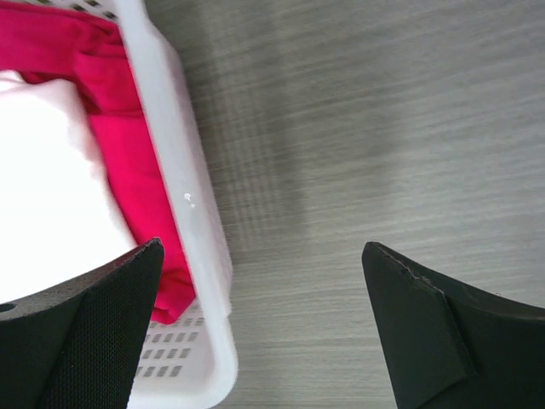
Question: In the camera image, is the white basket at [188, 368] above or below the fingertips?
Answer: below

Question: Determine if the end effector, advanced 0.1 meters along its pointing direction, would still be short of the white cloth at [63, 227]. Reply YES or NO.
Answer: NO

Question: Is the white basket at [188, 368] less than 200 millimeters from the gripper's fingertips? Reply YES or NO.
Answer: YES

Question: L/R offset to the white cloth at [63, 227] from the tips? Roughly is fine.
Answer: left by 6 inches

